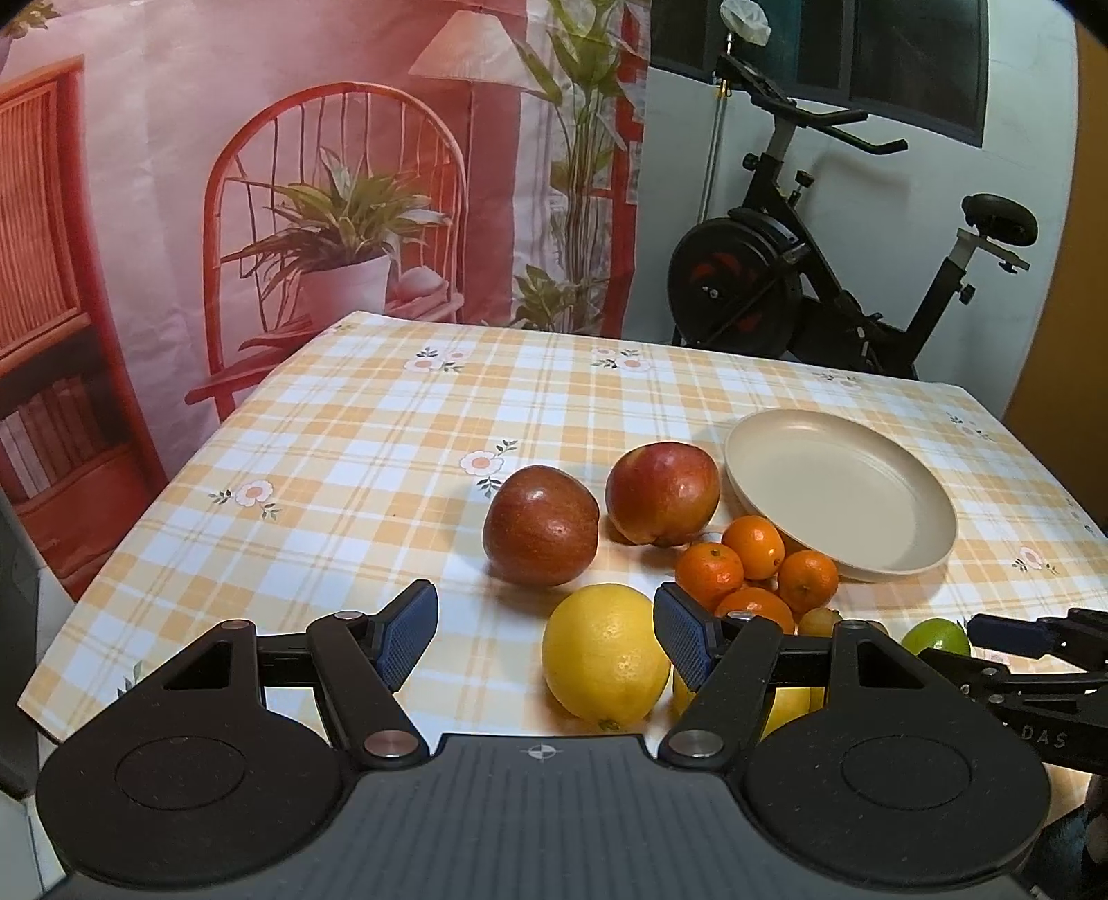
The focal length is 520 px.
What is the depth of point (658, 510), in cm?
27.8
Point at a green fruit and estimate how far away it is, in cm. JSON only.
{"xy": [933, 633], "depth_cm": 19.7}
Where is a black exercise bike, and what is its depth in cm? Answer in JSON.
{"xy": [736, 298], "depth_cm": 137.4}
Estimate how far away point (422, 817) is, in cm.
4.6
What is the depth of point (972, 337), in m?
1.04
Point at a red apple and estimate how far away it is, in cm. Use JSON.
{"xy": [663, 489], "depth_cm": 27.8}
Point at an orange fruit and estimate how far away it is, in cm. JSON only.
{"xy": [752, 536], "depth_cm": 27.3}
